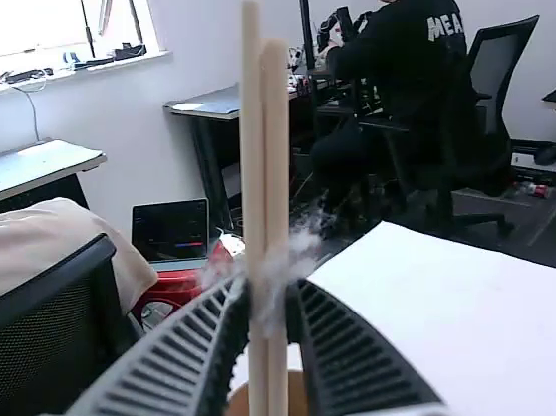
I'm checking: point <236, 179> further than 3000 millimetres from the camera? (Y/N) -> N
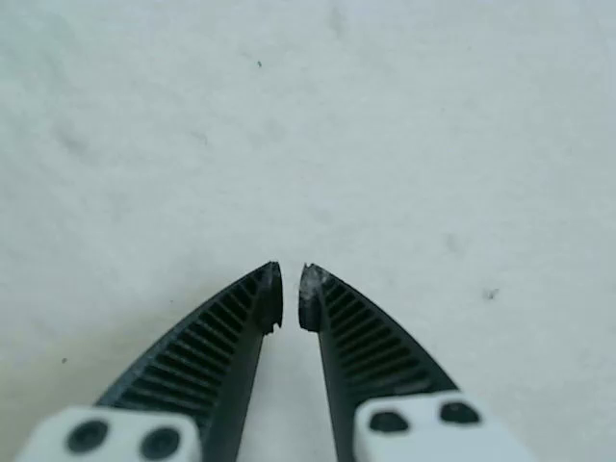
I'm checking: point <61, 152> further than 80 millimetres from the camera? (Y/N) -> Y
